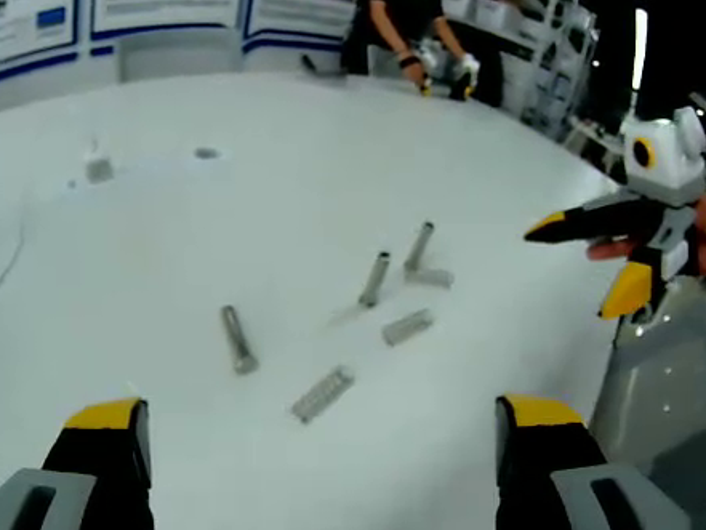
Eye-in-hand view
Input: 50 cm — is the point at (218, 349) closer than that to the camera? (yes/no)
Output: yes
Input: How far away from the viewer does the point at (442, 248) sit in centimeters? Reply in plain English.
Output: 41.4 cm, roughly.
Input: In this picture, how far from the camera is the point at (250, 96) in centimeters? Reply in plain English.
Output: It's 72.2 cm away.
